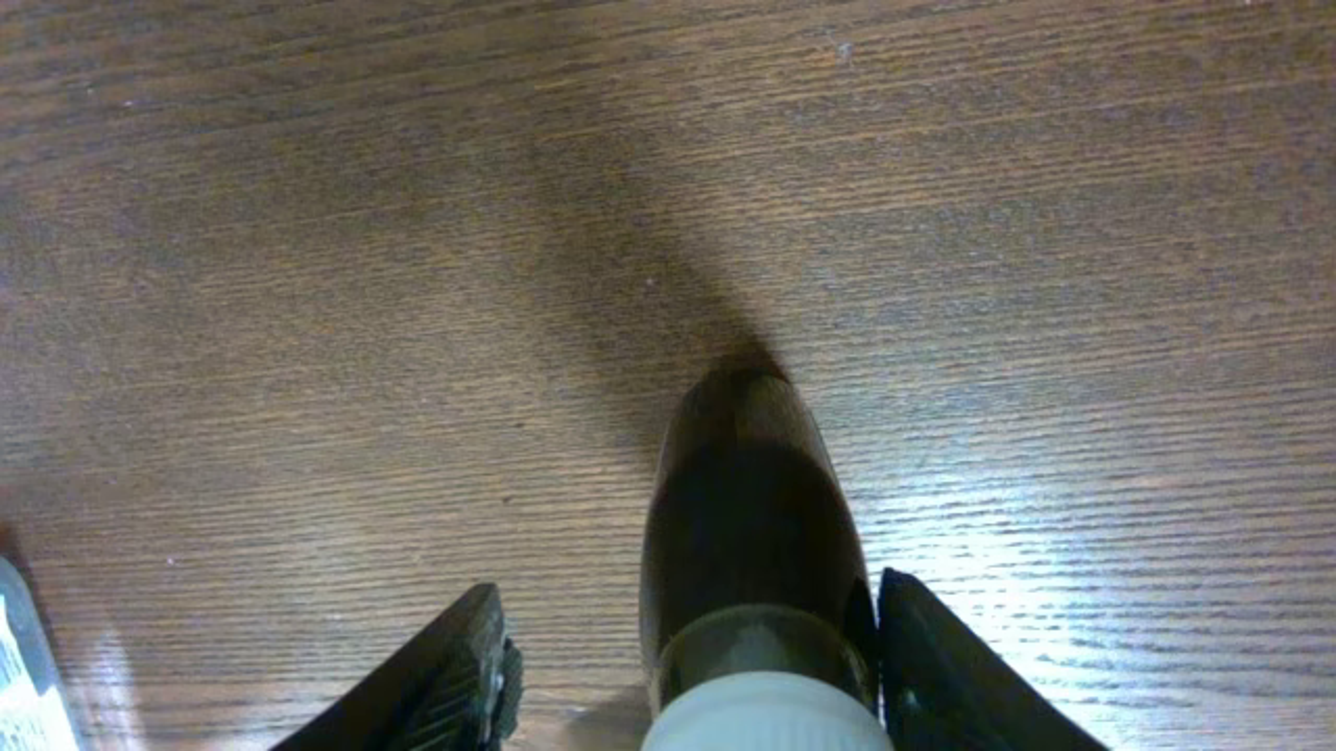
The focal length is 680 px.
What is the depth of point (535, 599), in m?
0.175
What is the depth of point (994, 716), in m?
0.060
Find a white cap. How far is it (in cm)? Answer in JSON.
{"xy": [748, 710], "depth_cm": 6.6}
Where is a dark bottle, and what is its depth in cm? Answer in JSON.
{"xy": [754, 574], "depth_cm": 8.3}
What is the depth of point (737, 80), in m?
0.141
